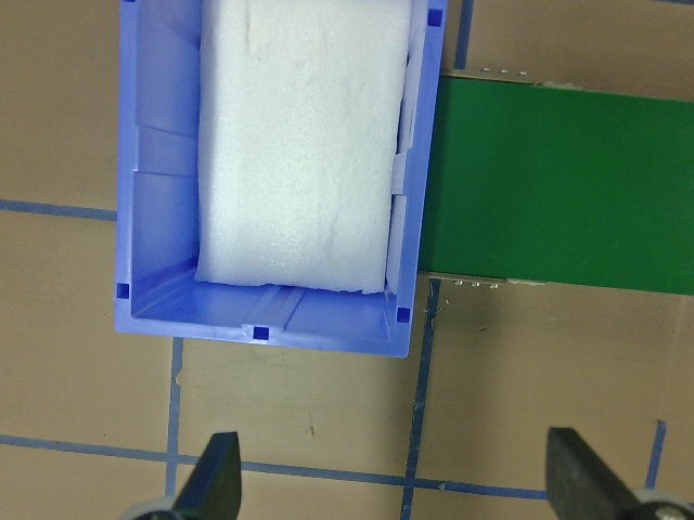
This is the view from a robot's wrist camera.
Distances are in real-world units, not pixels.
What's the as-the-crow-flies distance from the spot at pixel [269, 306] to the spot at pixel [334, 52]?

Approximately 8.4 inches

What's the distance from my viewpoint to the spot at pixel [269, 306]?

Approximately 15.3 inches

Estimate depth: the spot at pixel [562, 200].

Approximately 15.3 inches

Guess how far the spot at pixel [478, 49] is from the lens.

Approximately 17.4 inches

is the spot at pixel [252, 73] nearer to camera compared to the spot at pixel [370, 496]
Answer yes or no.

Yes

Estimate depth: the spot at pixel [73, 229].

Approximately 18.4 inches

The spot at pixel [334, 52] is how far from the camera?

Approximately 16.2 inches

